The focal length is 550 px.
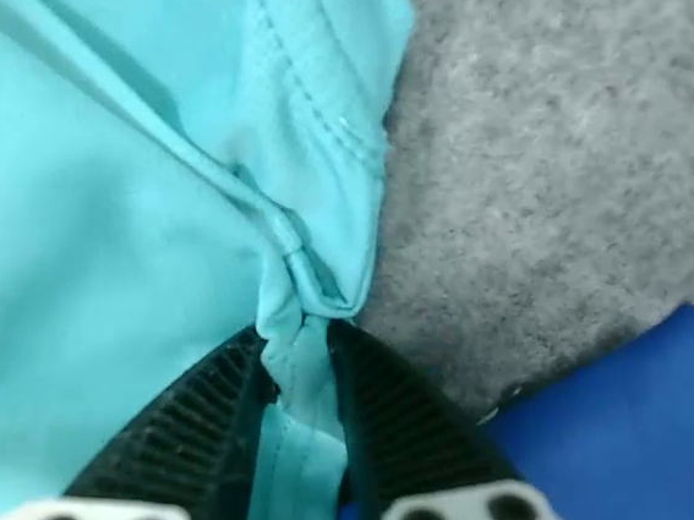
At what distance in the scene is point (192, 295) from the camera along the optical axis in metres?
0.126

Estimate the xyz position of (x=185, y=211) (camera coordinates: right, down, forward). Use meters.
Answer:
(-0.034, -0.010, 0.117)

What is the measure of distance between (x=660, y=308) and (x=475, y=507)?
0.273 feet

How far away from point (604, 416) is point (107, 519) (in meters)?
0.088

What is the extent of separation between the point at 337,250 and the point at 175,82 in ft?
0.153

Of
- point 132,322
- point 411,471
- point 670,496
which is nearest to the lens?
point 411,471

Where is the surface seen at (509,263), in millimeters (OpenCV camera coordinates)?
(37, 1, 129)

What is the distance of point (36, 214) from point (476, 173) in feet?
0.307

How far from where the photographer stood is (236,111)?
10.9 cm

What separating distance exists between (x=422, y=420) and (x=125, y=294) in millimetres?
73

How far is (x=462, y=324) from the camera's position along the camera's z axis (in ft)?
0.441

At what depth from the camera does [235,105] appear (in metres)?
0.109

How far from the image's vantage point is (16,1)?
0.334ft

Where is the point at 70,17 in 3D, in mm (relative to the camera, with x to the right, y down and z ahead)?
(-52, -46, 104)

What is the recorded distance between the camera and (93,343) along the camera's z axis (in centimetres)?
12.9

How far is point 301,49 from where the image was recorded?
0.105 meters

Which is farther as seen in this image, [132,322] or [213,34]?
[132,322]

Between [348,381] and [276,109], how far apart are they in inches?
2.16

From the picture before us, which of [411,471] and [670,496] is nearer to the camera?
[411,471]

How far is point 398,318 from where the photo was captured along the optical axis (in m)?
0.133

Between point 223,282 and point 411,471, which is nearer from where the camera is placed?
point 411,471

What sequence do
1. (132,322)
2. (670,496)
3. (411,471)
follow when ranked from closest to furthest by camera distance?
(411,471) < (670,496) < (132,322)

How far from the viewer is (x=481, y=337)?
0.446 feet
